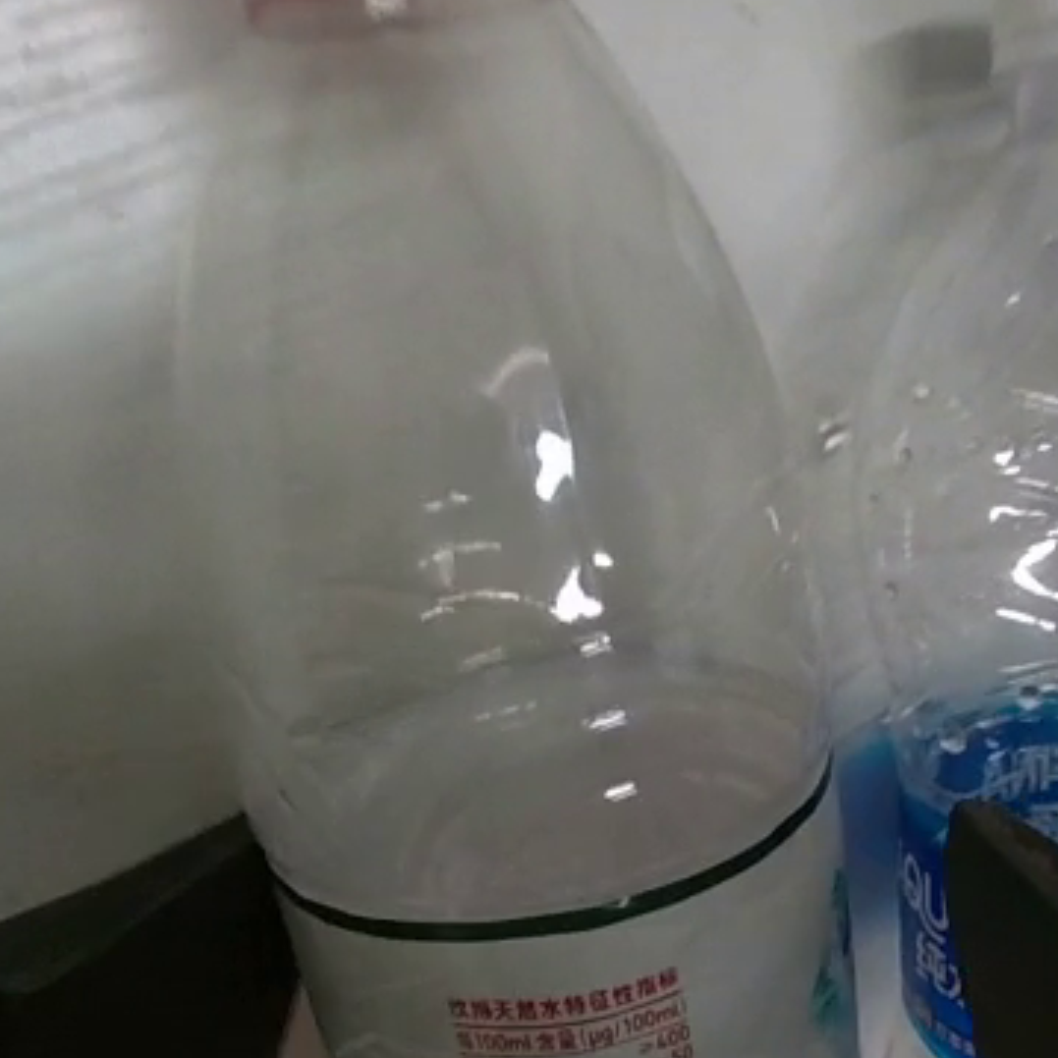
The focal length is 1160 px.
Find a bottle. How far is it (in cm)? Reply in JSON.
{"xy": [490, 446], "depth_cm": 13.5}
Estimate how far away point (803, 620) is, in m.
0.169
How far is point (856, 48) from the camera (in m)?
0.151
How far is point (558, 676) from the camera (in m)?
0.121
